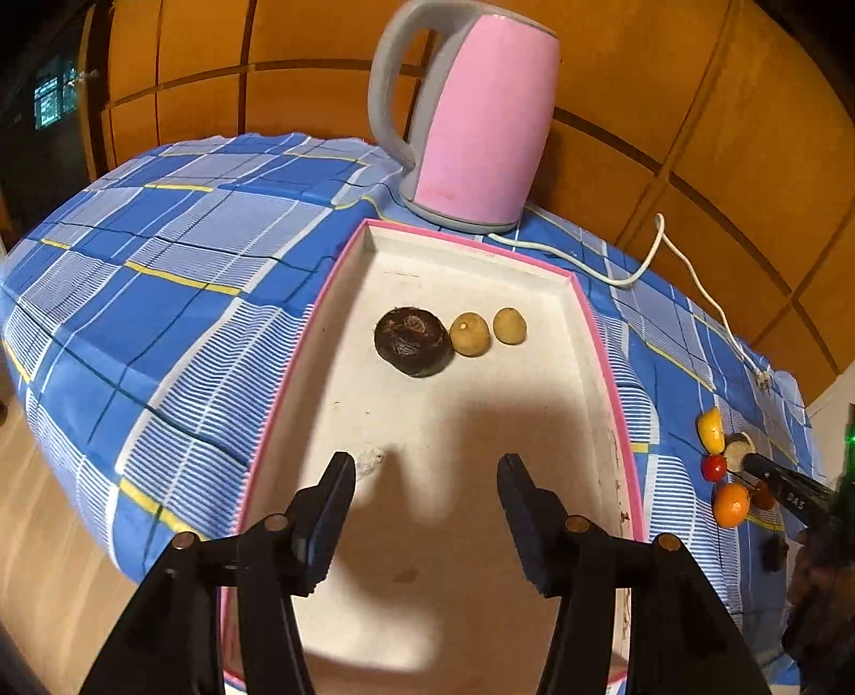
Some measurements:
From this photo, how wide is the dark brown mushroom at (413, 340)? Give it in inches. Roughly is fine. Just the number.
2
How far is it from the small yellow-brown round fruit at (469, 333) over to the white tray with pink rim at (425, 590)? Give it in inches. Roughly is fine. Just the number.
6
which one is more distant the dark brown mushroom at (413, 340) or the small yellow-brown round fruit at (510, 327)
small yellow-brown round fruit
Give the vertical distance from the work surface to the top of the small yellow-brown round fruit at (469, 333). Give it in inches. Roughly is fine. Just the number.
1
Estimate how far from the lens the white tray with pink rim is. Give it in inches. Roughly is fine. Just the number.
5
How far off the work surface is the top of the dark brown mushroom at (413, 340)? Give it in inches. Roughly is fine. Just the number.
1
